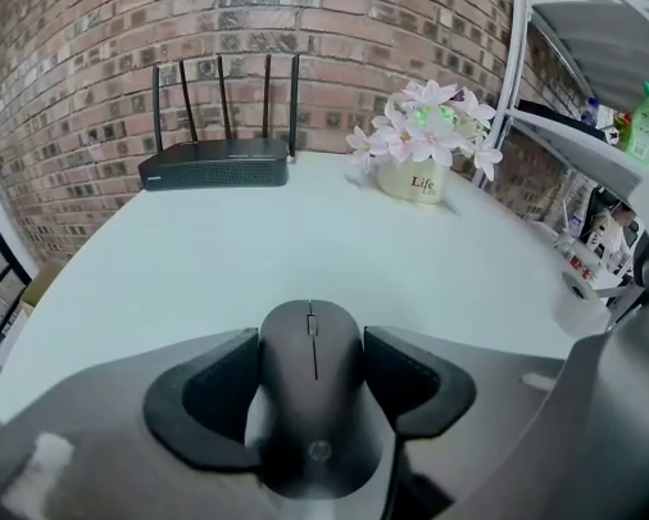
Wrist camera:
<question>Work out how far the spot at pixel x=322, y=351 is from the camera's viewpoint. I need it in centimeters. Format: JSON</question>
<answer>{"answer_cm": 9.5}</answer>
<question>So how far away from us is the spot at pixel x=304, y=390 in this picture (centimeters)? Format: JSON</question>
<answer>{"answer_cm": 8.1}</answer>
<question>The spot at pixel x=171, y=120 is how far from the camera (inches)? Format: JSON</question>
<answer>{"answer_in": 13.2}</answer>
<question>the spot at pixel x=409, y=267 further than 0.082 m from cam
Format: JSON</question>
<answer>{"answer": true}</answer>
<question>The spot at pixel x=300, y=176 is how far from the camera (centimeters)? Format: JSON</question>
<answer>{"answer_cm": 32.7}</answer>
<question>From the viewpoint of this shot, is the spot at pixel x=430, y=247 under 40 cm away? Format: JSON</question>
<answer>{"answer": true}</answer>
